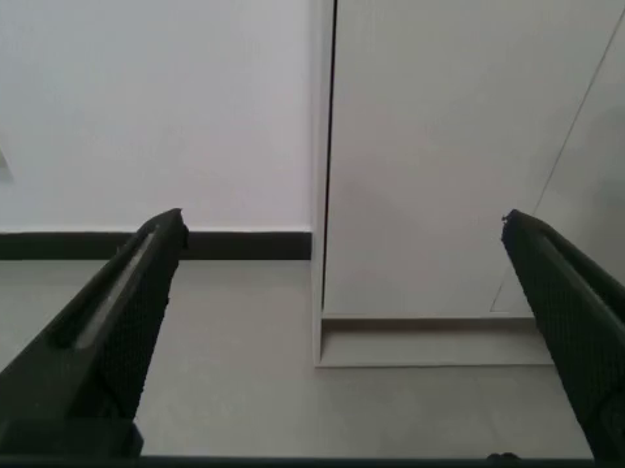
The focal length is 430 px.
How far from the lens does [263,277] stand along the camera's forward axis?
0.848 m

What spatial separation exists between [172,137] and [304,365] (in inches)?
17.60

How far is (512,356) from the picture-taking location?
29.04 inches

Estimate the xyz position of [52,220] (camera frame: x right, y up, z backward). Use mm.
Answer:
(-501, 26, -817)

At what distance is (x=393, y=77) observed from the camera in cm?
39.7

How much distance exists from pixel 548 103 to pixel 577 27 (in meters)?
0.069

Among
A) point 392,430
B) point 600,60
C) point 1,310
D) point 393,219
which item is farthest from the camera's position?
point 1,310

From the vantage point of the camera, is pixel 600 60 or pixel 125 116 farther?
pixel 125 116

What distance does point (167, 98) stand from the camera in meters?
0.682

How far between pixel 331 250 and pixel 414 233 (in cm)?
10.4

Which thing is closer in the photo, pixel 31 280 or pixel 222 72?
pixel 222 72

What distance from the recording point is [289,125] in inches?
28.17

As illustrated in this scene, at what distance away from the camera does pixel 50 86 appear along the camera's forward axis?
666 millimetres

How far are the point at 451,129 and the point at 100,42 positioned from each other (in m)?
0.527

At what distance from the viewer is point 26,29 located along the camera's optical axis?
24.31 inches

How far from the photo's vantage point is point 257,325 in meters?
0.771

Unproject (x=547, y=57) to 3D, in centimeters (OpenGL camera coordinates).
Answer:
(21.7, 16.3, -39.2)

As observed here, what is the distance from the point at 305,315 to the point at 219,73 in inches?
17.20

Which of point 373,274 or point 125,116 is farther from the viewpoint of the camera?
point 125,116

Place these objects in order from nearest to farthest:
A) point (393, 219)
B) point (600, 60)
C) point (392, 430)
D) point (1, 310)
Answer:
point (600, 60), point (393, 219), point (392, 430), point (1, 310)

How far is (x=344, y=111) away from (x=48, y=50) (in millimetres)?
504

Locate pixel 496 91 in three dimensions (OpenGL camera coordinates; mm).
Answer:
(177, 137, -410)

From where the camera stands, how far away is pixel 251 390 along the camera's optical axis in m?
0.685
